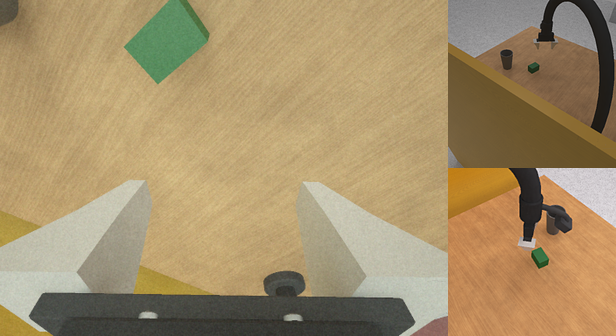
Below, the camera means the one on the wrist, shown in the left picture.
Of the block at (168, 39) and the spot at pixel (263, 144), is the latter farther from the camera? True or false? true
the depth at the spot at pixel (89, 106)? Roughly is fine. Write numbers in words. twenty-six centimetres
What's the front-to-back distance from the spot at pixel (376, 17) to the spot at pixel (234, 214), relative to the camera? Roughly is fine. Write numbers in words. seventeen centimetres
